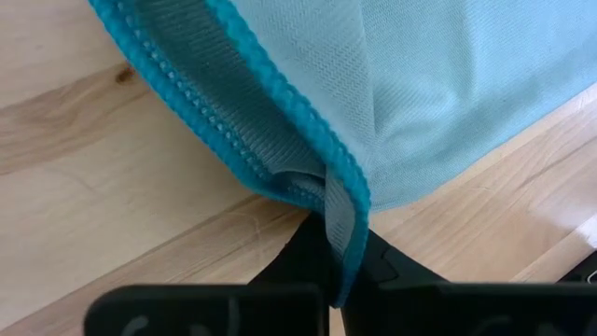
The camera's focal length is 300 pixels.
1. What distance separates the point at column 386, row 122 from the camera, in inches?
Approx. 4.3 inches.
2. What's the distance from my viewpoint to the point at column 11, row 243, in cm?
Approx. 6.7 centimetres.
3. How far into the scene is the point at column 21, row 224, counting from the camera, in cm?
Approx. 6.7 centimetres.
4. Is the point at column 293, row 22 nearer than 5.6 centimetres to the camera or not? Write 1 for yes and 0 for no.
0
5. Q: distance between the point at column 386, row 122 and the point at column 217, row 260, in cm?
Approx. 7.3 centimetres.
